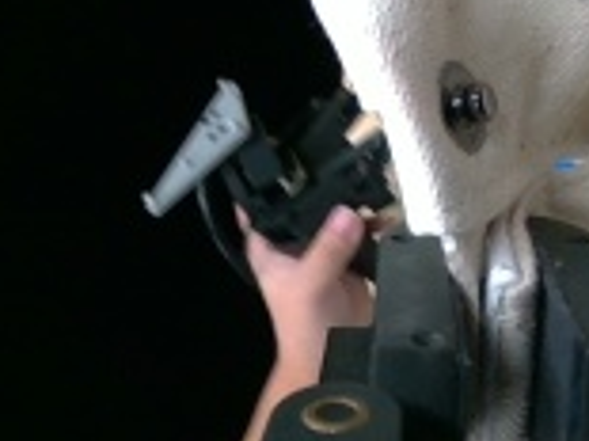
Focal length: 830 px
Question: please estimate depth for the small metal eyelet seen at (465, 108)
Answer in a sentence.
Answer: That's 3.6 inches.

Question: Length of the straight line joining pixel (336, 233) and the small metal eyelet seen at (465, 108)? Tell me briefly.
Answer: approx 15.2 inches

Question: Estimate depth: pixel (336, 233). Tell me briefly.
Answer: Somewhere near 18.8 inches.

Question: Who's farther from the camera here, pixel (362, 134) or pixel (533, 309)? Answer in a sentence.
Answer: It would be pixel (362, 134).

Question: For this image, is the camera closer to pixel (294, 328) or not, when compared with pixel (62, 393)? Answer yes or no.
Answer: yes

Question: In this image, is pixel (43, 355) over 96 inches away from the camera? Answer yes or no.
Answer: no

